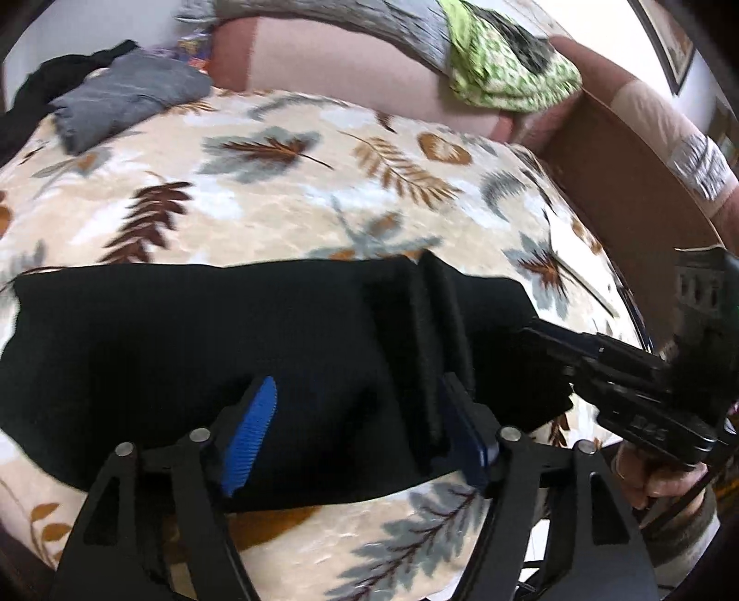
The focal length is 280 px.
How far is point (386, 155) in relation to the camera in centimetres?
35.2

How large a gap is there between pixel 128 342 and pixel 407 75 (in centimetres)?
66.3

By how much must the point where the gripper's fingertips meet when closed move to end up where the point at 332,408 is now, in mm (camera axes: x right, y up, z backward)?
(-11, -20, -8)

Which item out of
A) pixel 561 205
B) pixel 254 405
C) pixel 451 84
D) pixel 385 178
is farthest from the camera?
pixel 561 205

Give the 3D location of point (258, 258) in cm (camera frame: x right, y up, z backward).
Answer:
(-7.1, 3.2, -20.1)

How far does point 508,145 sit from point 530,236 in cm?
49.5

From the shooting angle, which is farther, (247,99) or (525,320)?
(247,99)

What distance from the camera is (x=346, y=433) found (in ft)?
0.44

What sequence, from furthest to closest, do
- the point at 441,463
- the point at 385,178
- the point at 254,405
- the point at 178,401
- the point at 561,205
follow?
the point at 561,205 > the point at 385,178 > the point at 441,463 > the point at 178,401 > the point at 254,405

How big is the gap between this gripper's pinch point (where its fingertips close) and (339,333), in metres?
0.04

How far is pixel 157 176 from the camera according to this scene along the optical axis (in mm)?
211

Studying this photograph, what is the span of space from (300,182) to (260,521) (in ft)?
0.92

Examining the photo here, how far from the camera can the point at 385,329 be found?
0.545 ft

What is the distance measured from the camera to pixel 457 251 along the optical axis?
0.28 meters

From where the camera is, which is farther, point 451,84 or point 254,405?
point 451,84

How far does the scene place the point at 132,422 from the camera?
10.0 cm

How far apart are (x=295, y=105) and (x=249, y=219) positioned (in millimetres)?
300

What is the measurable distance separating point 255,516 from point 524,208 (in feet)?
1.76

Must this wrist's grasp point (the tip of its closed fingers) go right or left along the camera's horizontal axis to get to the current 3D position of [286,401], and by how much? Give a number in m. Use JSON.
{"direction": "left", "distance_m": 0.034}

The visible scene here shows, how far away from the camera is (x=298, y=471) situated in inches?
4.75

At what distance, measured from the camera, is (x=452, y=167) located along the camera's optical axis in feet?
1.34

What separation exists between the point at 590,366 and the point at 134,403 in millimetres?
227

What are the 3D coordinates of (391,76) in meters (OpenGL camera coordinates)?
(0.078, 0.480, -0.463)

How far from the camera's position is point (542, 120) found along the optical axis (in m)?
0.59

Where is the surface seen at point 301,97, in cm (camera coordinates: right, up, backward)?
(-9.4, 36.0, -40.2)

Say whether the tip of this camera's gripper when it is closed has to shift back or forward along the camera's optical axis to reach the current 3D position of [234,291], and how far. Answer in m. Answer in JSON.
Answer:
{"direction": "forward", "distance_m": 0.022}

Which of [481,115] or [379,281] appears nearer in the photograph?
[379,281]
